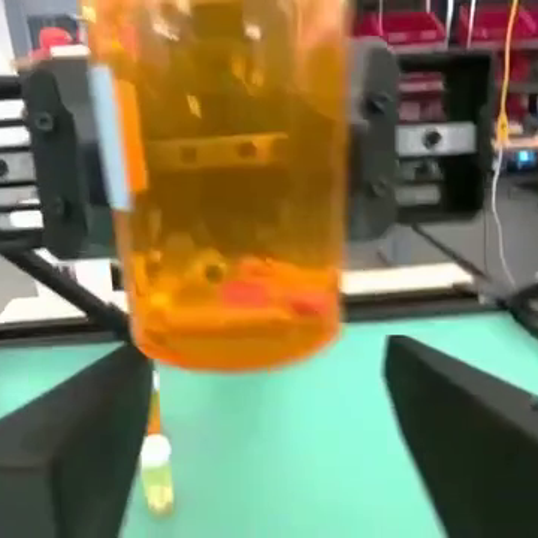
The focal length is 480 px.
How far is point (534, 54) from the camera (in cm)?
381.0
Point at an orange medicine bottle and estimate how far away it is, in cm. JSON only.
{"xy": [217, 72], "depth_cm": 8.4}
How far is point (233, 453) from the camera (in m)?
0.442
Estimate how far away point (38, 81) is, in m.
0.136
